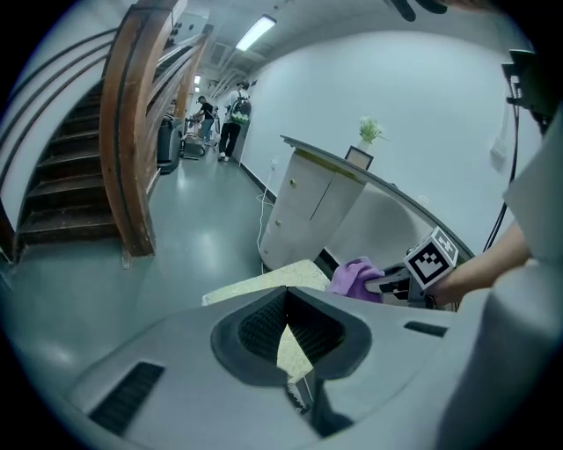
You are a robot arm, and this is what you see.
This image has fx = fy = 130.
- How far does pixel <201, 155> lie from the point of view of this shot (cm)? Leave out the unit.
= 236.6
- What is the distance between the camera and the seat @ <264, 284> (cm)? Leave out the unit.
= 30.9
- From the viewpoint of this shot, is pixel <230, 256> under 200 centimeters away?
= Yes.
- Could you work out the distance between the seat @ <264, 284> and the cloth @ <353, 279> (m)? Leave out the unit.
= 0.217
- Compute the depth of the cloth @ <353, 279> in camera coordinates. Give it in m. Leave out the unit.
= 0.283
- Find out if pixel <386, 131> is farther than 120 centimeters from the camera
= No.
